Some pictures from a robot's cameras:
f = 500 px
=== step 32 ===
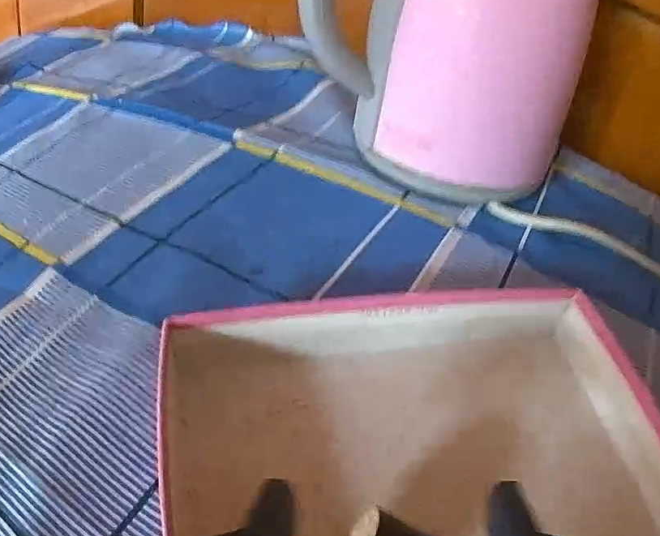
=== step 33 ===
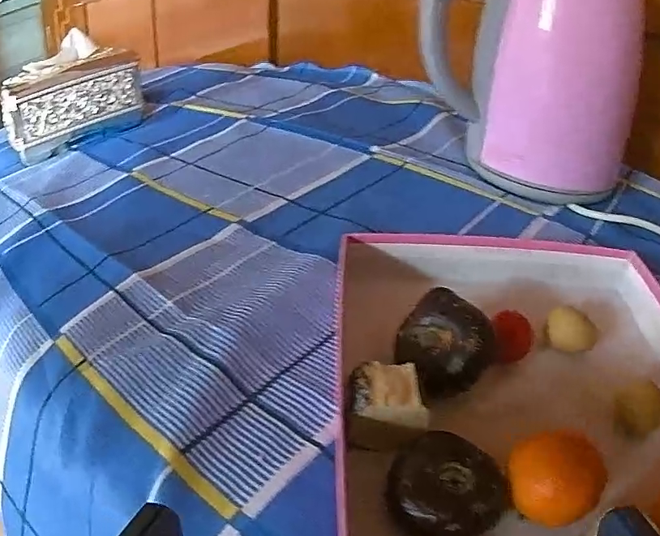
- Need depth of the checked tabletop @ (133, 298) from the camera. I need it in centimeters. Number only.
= 28.8
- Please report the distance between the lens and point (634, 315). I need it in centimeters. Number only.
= 26.2
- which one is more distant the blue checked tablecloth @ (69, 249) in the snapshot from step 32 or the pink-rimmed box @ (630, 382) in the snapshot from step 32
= blue checked tablecloth
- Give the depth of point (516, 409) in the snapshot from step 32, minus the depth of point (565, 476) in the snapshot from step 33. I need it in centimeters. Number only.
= 4.6
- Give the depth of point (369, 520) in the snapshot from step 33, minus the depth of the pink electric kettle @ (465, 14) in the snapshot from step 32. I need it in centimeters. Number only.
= -7.6
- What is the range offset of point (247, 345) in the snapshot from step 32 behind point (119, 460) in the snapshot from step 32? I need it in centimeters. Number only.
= 2.9
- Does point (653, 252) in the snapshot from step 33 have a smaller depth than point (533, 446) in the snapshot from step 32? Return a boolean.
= false
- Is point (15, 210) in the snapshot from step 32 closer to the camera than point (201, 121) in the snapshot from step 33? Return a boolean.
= true
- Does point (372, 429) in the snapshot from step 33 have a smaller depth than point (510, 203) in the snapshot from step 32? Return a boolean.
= true
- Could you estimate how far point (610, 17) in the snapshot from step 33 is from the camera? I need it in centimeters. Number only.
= 30.3
